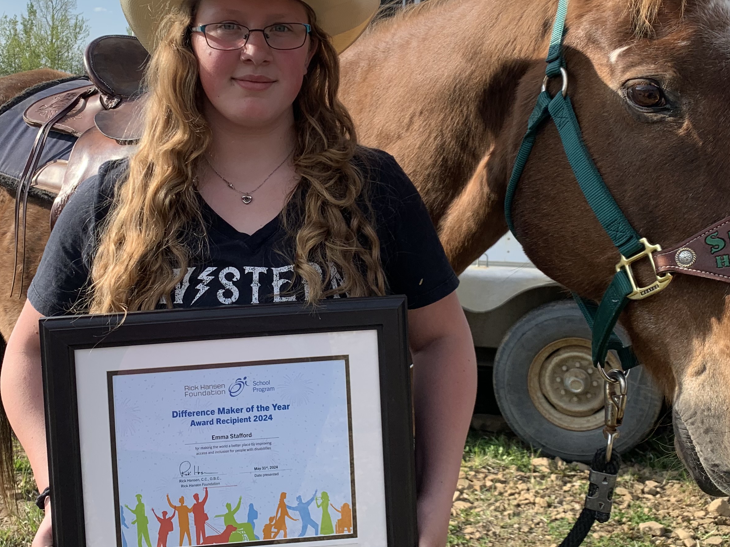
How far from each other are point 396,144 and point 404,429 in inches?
45.3

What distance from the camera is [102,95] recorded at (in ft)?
8.50

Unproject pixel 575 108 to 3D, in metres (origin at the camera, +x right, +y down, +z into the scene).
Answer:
(0.49, -0.39, 1.69)

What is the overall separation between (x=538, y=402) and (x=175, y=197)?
12.7ft

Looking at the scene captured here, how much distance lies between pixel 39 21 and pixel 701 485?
1684 centimetres

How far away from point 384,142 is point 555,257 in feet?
2.19

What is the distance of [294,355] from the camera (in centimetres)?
113

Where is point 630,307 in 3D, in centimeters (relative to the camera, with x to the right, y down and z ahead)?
(60, 7, 170)

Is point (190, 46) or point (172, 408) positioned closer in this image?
point (172, 408)

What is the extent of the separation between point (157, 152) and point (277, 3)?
0.39m

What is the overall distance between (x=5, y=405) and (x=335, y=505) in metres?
0.64

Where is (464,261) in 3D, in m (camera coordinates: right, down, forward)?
(0.29, -0.04, 2.13)

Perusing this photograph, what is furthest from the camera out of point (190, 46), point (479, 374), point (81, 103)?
point (479, 374)

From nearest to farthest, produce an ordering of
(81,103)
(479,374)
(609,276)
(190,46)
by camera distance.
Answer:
1. (190,46)
2. (609,276)
3. (81,103)
4. (479,374)

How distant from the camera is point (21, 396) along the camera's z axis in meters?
1.30

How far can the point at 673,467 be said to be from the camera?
4687 millimetres

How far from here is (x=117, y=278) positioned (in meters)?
1.18

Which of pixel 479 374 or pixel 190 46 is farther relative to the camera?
pixel 479 374

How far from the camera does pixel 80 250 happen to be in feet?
4.28

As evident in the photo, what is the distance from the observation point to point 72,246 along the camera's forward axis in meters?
1.30

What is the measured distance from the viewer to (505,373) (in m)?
4.65

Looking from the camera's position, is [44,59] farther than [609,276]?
Yes

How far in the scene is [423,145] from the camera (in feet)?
6.72
